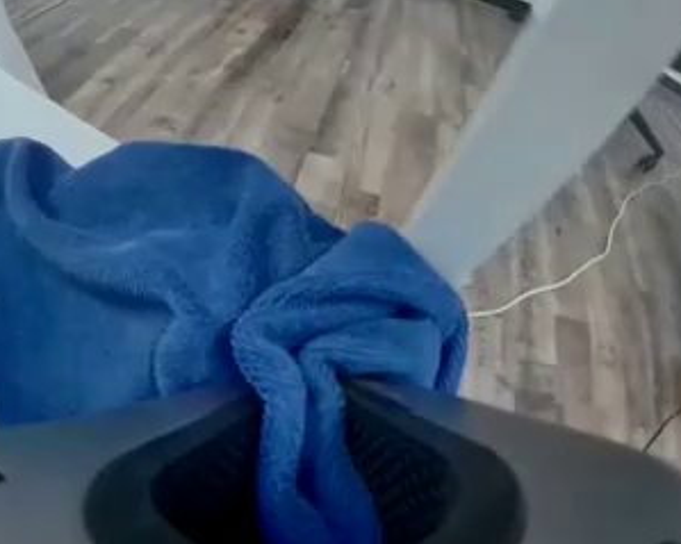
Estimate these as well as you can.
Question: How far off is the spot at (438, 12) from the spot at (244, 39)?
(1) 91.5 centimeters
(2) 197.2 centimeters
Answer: 1

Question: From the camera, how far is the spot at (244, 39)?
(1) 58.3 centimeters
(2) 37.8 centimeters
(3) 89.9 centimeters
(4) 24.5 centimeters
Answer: 3

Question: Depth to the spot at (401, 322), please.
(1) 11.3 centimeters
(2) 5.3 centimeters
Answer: 1

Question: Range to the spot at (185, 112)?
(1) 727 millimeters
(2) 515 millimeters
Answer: 1

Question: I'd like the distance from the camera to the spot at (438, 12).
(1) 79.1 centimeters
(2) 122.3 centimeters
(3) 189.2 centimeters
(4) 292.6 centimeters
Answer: 2

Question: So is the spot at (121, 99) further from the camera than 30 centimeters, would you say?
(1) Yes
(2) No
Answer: 1

